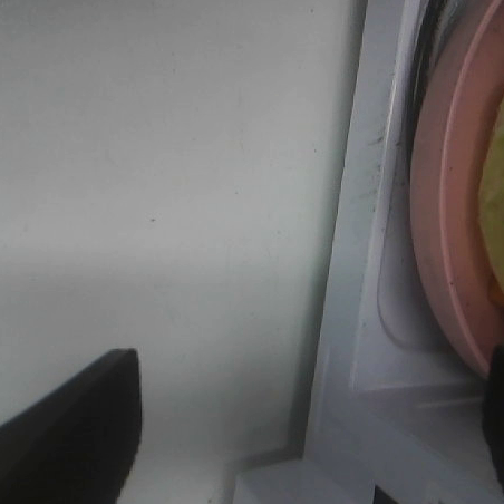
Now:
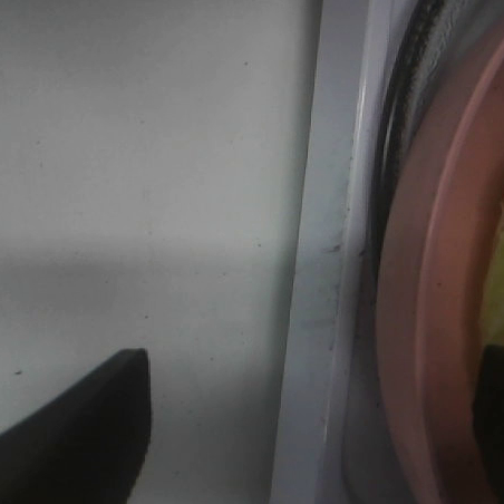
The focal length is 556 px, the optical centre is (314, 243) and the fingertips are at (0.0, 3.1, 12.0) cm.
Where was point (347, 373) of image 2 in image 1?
[384, 230]
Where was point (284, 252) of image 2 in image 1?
[335, 153]
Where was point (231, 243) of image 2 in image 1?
[296, 145]
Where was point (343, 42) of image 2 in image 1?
out of view
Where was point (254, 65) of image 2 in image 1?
[318, 12]
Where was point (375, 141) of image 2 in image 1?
[410, 64]
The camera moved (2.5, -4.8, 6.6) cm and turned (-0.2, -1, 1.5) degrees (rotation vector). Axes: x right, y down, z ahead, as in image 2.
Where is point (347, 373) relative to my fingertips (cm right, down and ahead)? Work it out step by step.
Match in image 1: (384, 230)
Lens distortion: small
Without the rotation = (384, 230) rotated by (0.2, 1, -1.5) degrees = (393, 226)
Shift in y = 226 - 373 = -147 px
Pixels from centre = 226 - 243 = -17 px
Depth = (focal length × move down - pixels from centre × move ahead) / shift = (556 × (-4.8) - (-17) × 6.6) / (-147) = (-2668.8 - (-112.2)) / (-147) = -2556.6 / (-147) = 17.4 cm
Right of the camera = (x - centre x) × depth / focal length = (347 - 314) × 17.4 / 556 = 1.0 cm
Down from the camera = (y - centre y) × depth / focal length = (373 - 243) × 17.4 / 556 = 4.1 cm
From the fingertips = (right, down, depth) - fingertips = (1.0, 4.1, 17.4) - (0.0, 3.1, 12.0) = (1.0, 1.0, 5.4) cm
Would the fingertips close on that exact spot? no
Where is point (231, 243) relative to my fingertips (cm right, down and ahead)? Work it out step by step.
Match in image 1: (296, 145)
Lens distortion: small
Without the rotation = (296, 145) rotated by (0.2, 1, -1.5) degrees = (303, 143)
Shift in y = 143 - 243 = -100 px
Pixels from centre = 143 - 243 = -100 px
Depth = (focal length × move down - pixels from centre × move ahead) / shift = (556 × (-4.8) - (-100) × 6.6) / (-100) = (-2668.8 - (-660)) / (-100) = -2008.8 / (-100) = 20.1 cm
Right of the camera = (x - centre x) × depth / focal length = (231 - 314) × 20.1 / 556 = -3.0 cm
Down from the camera = (y - centre y) × depth / focal length = (243 - 243) × 20.1 / 556 = 0.0 cm
From the fingertips = (right, down, depth) - fingertips = (-3.0, 0.0, 20.1) - (0.0, 3.1, 12.0) = (-3.0, -3.1, 8.1) cm
Would the fingertips close on that exact spot? no
